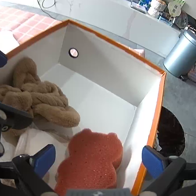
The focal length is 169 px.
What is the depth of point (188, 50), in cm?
118.8
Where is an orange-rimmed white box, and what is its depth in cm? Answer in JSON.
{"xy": [155, 118], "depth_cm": 21.2}
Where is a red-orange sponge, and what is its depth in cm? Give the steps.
Position in the image: (91, 158)
Opposite edges: (63, 160), (116, 169)
Size in the image = √((116 - 63)² + (169 - 160)²) = 54 px
Actual size ≈ 6.7 cm
Depth = focal length · actual size / size in the image = 169 · 6.7 / 54 = 21.0 cm
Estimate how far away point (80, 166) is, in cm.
19.6
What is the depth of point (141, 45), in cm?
148.2
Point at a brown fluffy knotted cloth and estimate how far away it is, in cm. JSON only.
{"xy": [39, 93], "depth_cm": 22.1}
